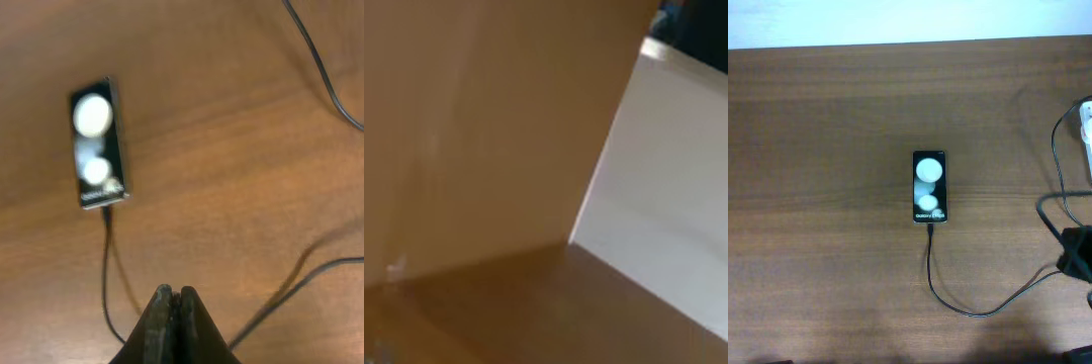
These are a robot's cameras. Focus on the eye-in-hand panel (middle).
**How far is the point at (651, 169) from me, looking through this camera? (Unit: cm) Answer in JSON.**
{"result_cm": 111.2}

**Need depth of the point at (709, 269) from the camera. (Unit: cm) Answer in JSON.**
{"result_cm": 105.8}

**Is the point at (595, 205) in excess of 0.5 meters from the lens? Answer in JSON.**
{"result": true}

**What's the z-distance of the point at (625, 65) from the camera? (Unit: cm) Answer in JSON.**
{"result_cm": 109.8}

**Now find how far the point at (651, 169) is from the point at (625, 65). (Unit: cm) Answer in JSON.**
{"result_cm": 17.9}

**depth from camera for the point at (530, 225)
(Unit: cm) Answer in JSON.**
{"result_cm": 108.1}

